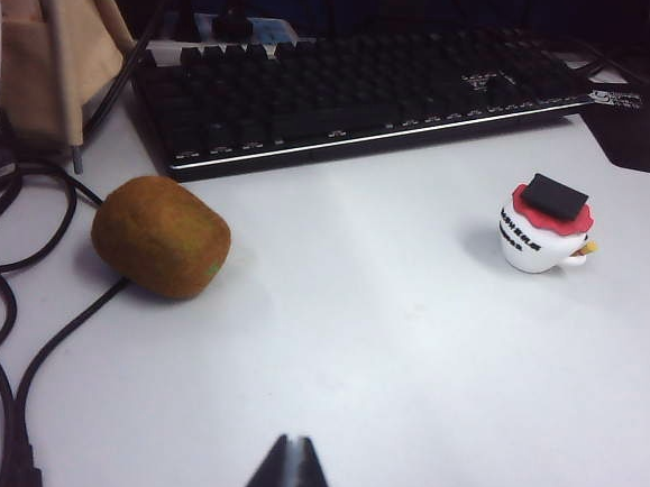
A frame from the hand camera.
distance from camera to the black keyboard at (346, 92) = 42 centimeters.
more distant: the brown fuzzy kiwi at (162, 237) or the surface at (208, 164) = The surface at (208, 164).
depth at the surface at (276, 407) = 24 centimeters.
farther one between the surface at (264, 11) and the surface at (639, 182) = The surface at (264, 11).
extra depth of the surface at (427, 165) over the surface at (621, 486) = 20 centimeters.
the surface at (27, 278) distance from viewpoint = 28 centimeters.
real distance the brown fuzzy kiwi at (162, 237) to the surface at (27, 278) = 9 centimeters.
